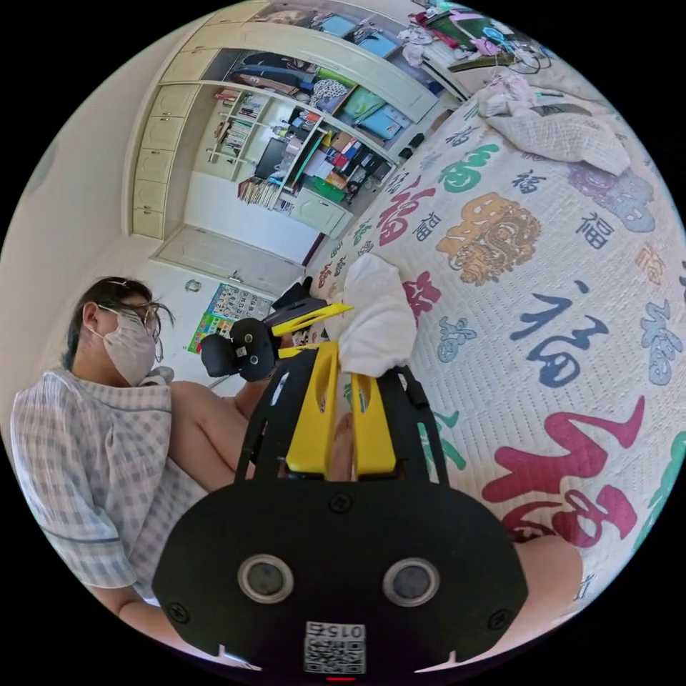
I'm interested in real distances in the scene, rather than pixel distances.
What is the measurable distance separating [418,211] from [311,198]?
2157mm

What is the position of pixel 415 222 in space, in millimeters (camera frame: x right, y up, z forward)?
(180, 317, 425)

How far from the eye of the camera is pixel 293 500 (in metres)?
0.045

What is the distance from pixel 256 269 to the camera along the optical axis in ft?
9.050

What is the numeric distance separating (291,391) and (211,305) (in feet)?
8.789

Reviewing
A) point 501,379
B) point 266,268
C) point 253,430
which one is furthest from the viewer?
point 266,268

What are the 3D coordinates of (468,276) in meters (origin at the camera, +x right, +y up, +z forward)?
(0.204, 0.121, 0.280)

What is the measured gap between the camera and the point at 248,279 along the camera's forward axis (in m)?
2.601

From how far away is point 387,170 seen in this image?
1.579 metres

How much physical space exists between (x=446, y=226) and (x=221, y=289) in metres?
2.738

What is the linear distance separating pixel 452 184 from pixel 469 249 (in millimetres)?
225

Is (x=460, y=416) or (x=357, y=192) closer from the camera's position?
(x=460, y=416)

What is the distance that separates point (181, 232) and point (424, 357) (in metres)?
3.781

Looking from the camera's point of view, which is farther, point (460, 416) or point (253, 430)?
point (460, 416)

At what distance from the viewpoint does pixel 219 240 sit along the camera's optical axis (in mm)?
2571

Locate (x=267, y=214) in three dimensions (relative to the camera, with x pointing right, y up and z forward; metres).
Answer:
(-1.120, 2.004, 2.456)

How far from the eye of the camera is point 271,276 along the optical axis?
287.0 cm

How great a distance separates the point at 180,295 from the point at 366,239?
2541mm

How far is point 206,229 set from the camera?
2474mm

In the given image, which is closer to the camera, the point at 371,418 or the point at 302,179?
the point at 371,418

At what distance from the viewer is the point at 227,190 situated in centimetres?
203.8

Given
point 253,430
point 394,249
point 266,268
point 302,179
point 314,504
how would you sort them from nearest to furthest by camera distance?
point 314,504 → point 253,430 → point 394,249 → point 302,179 → point 266,268

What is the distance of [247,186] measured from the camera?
5.654 feet
